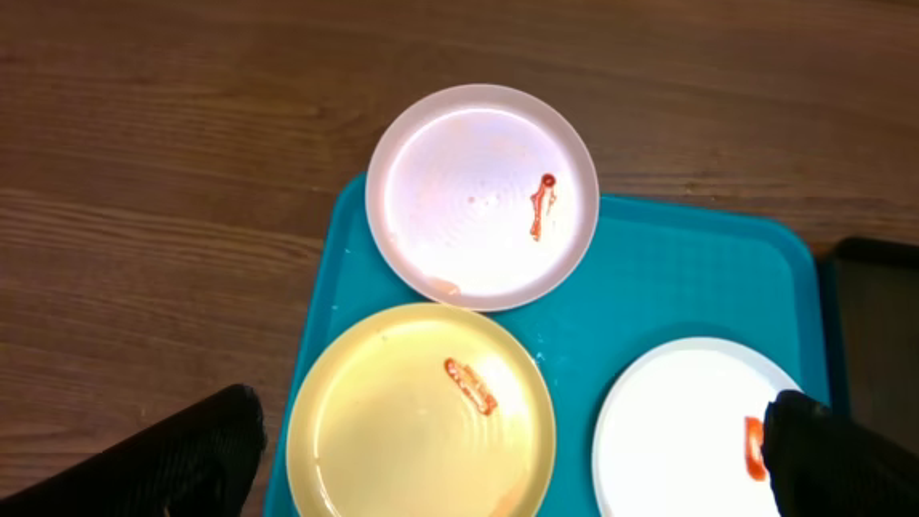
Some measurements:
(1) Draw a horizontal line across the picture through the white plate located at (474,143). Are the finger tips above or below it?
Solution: The finger tips appear below the white plate located at (474,143) in the picture.
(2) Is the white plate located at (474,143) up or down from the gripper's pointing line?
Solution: The gripper should go down.
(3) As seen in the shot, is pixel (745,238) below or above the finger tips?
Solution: Pixel (745,238) appears above the finger tips in the shot.
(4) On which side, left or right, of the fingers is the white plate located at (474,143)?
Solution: I'm going with left.
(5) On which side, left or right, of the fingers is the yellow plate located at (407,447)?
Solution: I'm going with left.
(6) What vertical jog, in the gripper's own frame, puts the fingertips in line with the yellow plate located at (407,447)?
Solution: Go 0.234 m down.
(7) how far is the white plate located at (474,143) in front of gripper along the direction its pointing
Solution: 0.352 m in the pointing direction.
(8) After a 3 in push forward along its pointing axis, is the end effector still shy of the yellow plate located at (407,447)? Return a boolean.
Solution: True
